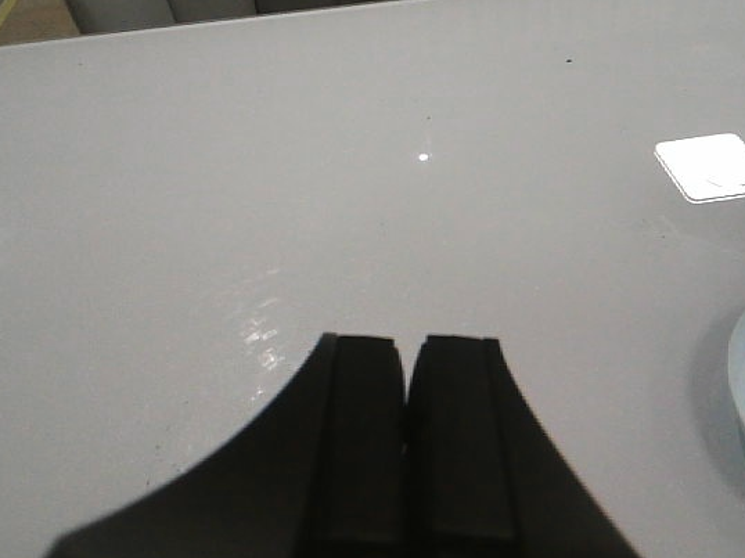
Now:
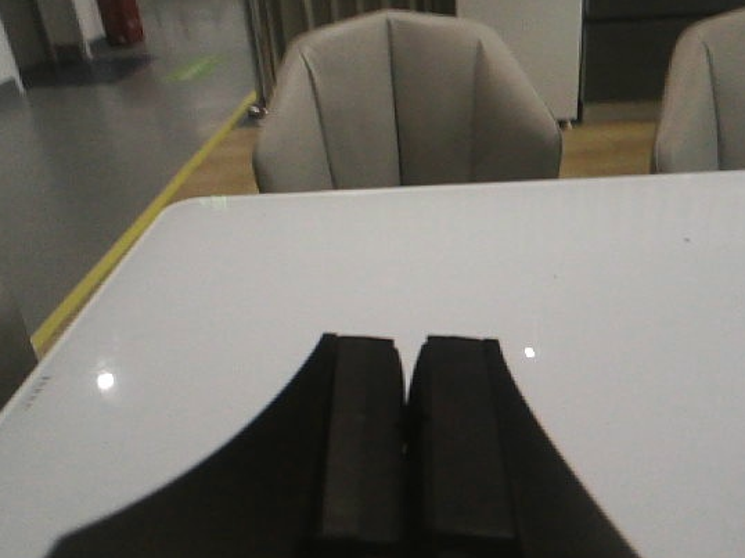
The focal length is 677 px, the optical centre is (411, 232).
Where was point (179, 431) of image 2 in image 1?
[2, 354]
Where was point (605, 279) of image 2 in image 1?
[486, 115]
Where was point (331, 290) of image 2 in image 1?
[176, 156]
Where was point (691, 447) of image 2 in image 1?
[575, 304]
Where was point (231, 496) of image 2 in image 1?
on the gripper
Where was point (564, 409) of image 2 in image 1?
[444, 275]
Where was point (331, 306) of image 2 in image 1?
[177, 177]
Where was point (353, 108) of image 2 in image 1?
out of view
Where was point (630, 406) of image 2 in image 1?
[513, 264]
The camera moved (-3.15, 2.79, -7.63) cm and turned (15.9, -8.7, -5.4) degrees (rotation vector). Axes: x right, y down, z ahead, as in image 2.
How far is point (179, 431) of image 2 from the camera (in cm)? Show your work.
Same point in image 1: (2, 354)
Lens distortion: small
With the camera's turn undone = (2, 354) rotated by (-15.9, 8.7, 5.4) degrees = (87, 509)
Shift in x = 87 - 179 = -92 px
Pixels from centre = 87 - 411 = -324 px
Depth = (focal length * move right - pixels from centre * move ahead) / shift = (677 * (-3.15) - (-324) * (-7.63)) / (-92) = (-2132.55 - 2472.12) / (-92) = -4604.67 / (-92) = 50.1 cm
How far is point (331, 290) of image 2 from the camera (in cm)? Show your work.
Same point in image 1: (176, 156)
Lens distortion: small
With the camera's turn undone = (176, 156) rotated by (-15.9, 8.7, 5.4) degrees = (285, 328)
Shift in x = 285 - 331 = -46 px
Pixels from centre = 285 - 411 = -126 px
Depth = (focal length * move right - pixels from centre * move ahead) / shift = (677 * (-3.15) - (-126) * (-7.63)) / (-46) = (-2132.55 - 961.38) / (-46) = -3093.93 / (-46) = 67.3 cm
